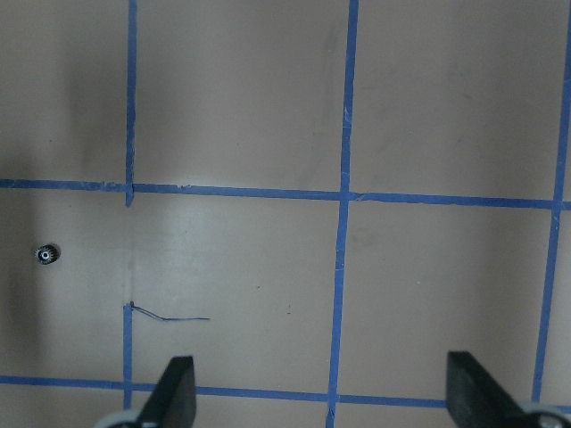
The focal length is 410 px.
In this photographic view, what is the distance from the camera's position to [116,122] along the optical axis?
1.549 feet

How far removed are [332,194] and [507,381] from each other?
0.987 ft

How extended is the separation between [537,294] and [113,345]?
499 mm

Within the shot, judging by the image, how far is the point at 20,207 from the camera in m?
0.484

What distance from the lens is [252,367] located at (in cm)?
49.2

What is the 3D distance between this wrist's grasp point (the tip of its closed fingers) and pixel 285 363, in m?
0.352

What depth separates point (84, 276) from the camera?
489 millimetres

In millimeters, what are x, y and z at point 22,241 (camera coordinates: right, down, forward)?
(-312, 32, 487)

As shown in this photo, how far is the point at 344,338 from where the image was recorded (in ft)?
1.594

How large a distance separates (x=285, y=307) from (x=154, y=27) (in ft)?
1.148

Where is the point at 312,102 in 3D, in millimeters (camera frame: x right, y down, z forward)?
(28, -125, 464)

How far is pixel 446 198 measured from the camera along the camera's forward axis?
0.469 meters

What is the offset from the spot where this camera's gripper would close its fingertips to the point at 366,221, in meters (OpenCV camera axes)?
(0.078, -0.049, 0.314)

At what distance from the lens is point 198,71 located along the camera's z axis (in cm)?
46.4

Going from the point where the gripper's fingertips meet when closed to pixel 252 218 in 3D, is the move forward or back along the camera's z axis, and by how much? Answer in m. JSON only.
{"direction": "forward", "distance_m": 0.317}

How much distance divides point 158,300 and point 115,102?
0.765 feet

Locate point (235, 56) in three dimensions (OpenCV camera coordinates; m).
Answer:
(-0.058, -0.175, 0.462)

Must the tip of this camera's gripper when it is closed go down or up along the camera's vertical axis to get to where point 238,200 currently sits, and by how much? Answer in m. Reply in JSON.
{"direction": "up", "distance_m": 0.074}

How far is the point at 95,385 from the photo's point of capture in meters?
0.500

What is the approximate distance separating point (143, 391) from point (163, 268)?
153mm

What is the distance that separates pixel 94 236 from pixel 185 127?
166 mm

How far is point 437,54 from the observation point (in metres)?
0.456
